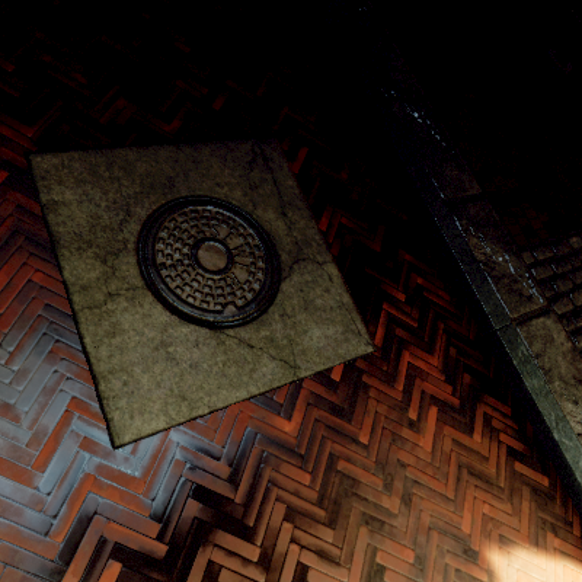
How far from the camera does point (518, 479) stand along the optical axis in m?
3.83

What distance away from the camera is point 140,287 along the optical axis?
3006mm

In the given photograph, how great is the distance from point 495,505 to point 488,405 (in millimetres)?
770

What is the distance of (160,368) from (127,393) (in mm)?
256

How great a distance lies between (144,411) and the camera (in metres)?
2.70

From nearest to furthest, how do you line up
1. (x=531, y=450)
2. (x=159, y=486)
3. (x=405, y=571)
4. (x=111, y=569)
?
(x=111, y=569)
(x=159, y=486)
(x=405, y=571)
(x=531, y=450)

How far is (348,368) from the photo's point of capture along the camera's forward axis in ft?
11.5

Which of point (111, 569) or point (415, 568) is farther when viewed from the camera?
point (415, 568)

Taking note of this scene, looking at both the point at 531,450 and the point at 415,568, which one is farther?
the point at 531,450

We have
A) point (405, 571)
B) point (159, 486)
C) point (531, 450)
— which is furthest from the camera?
point (531, 450)

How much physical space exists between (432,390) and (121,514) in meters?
2.48

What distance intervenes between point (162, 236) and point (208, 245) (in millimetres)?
346

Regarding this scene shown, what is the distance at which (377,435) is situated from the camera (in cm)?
339

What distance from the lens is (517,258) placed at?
4.78 m

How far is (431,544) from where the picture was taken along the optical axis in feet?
10.6

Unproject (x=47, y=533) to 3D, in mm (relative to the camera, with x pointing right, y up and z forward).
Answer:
(-1250, -1239, 2246)

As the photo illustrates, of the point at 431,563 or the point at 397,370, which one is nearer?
the point at 431,563

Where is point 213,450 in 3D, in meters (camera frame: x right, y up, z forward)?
(-0.49, -0.98, 2.81)

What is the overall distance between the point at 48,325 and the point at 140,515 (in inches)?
48.0

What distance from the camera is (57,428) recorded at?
8.04 feet

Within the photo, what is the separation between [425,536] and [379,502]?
40 centimetres

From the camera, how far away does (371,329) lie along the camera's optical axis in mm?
3770

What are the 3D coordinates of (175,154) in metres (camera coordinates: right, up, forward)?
(-0.92, 1.06, 3.58)
